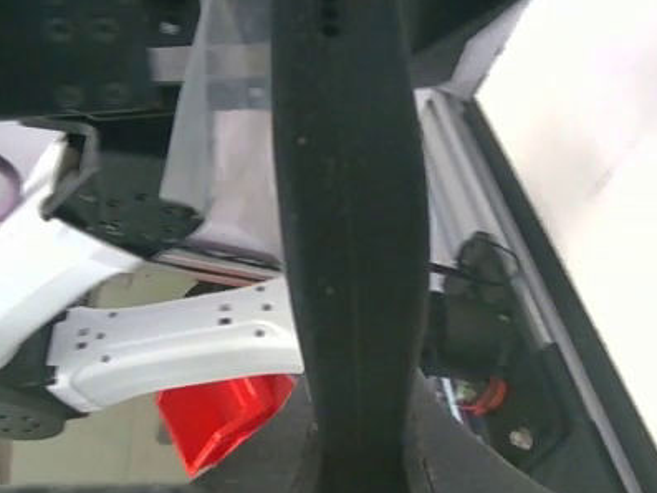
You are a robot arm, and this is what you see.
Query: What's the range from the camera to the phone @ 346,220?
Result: 6.7 centimetres
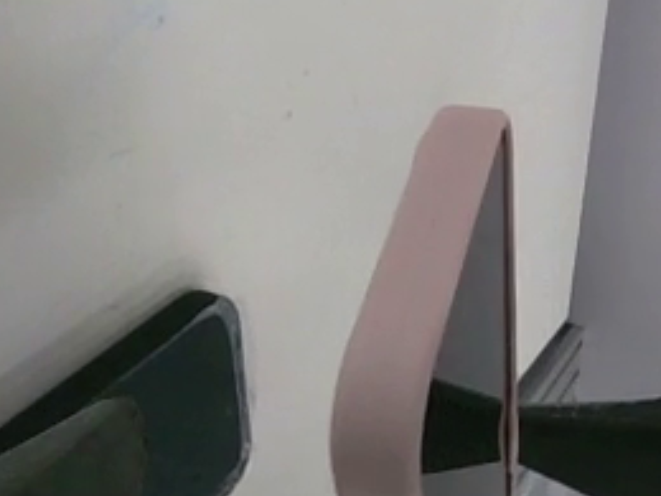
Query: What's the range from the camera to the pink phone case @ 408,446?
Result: 12.5 centimetres
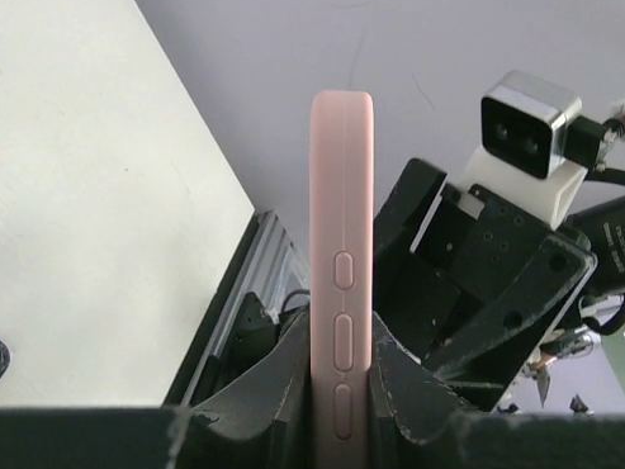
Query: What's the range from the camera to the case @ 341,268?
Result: 10.2 centimetres
